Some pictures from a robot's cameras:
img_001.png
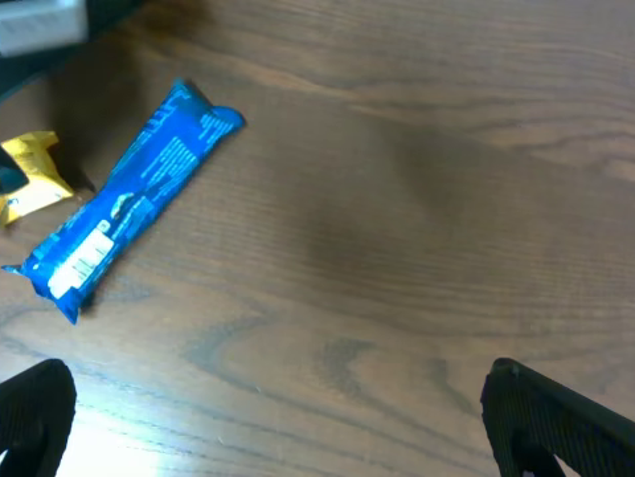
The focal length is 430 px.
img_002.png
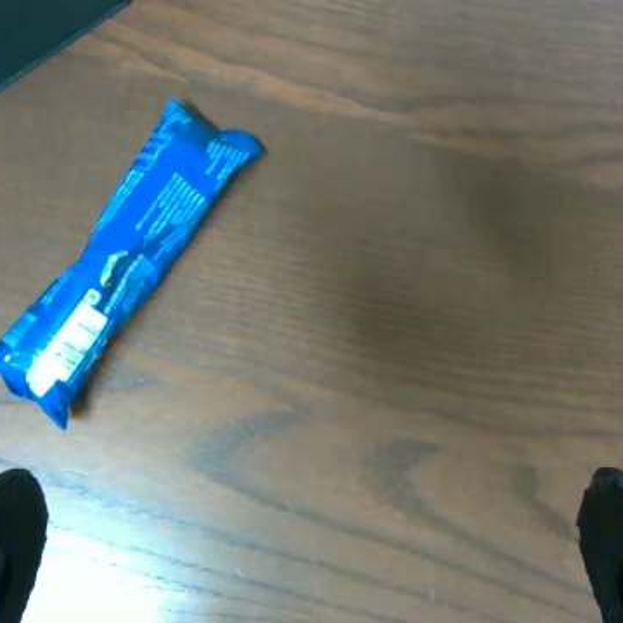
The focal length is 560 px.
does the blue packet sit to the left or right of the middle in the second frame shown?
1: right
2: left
2
